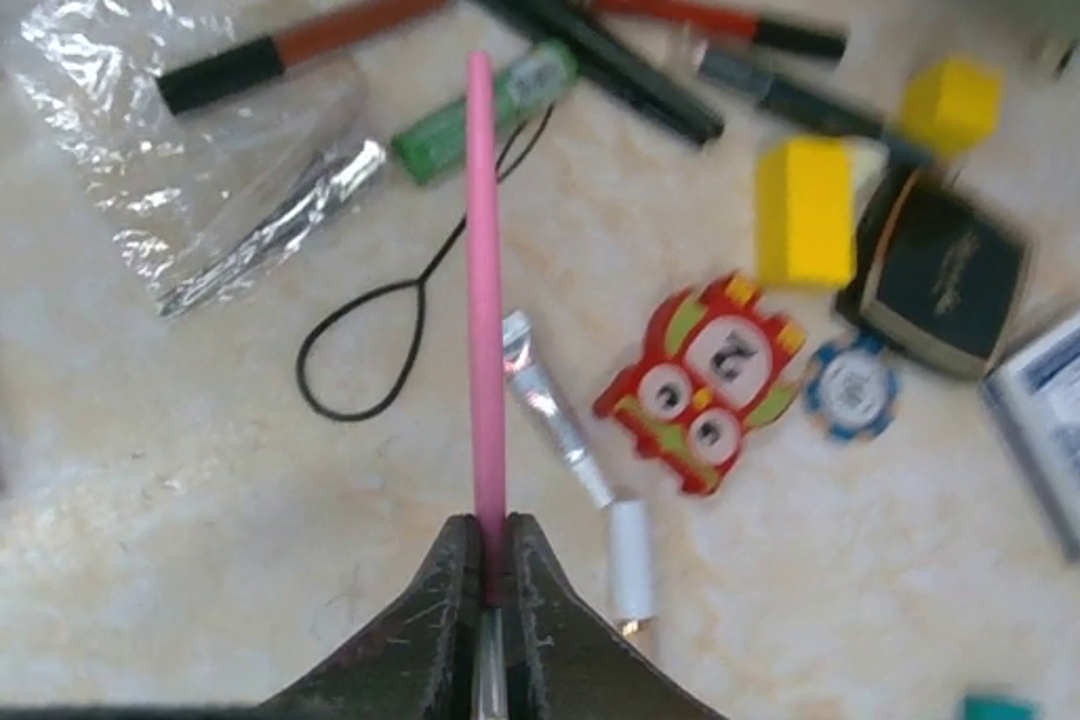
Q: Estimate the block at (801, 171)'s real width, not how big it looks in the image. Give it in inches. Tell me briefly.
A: The breadth of the block at (801, 171) is about 1.3 inches.
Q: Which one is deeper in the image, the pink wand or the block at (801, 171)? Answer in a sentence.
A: Comparing the pink wand and the block at (801, 171), the more distant object is the block.
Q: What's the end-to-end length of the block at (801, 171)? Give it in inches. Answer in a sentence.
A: In the real world, the longest dimension of the block at (801, 171) is about 2.1 inches.
